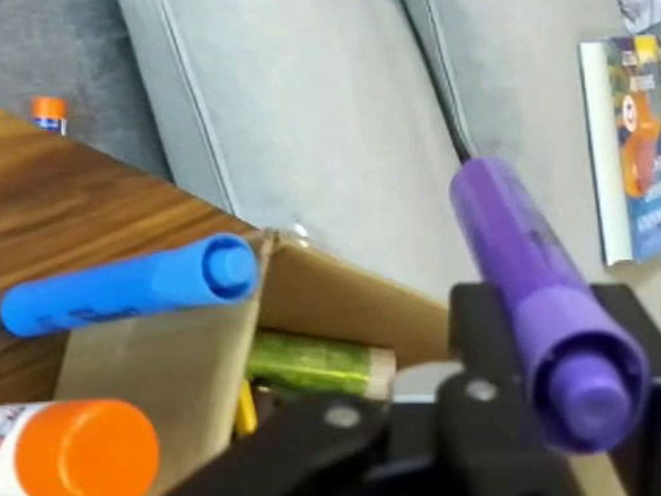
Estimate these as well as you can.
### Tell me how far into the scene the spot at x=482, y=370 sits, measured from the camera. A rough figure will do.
Around 0.14 metres.

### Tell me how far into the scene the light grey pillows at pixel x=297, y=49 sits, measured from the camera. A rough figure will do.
Around 0.81 metres.

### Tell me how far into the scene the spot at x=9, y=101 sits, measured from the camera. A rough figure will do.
Around 0.81 metres.

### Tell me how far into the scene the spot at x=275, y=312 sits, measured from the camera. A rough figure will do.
Around 0.32 metres.

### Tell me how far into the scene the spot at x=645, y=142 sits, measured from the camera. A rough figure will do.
Around 1.02 metres.

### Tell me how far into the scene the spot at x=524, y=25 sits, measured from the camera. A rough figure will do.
Around 0.91 metres.

